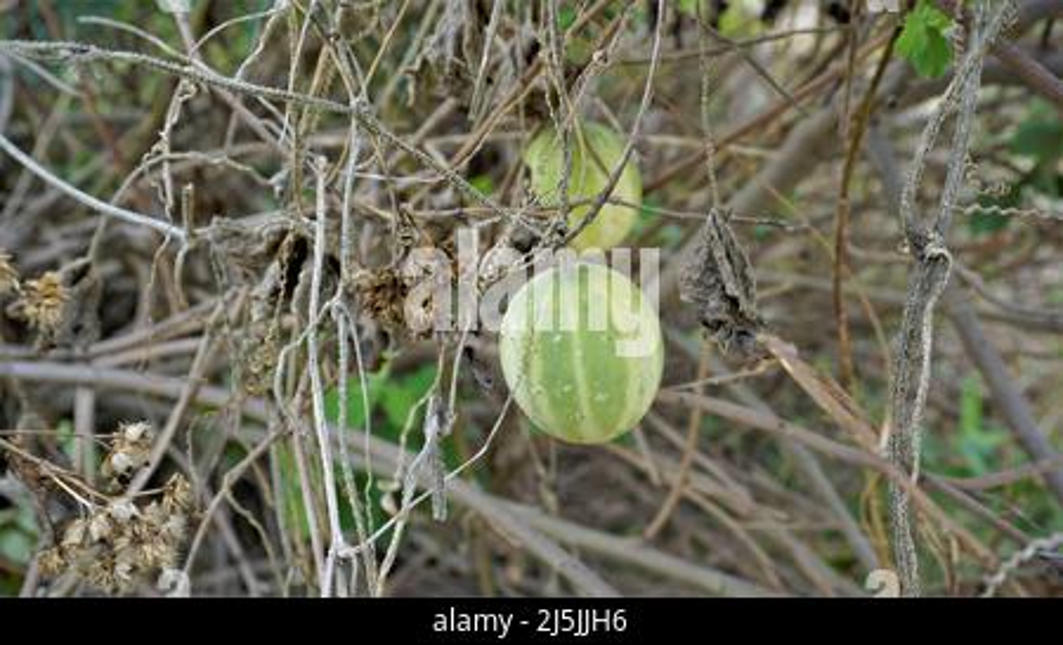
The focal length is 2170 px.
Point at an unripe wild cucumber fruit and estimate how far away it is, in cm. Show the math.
Pixel: (582, 353)
Endpoints: (563, 265), (601, 442)
Size in the image = sqrt((601 - 563)^2 + (442 - 265)^2) = 181 px
Actual size ≈ 5.4 cm
Distance from the camera = focal length * actual size / size in the image = 2170 * 5.4 / 181 = 64.7 cm
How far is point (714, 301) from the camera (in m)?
0.649
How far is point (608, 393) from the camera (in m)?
0.648
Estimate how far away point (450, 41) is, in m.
0.722
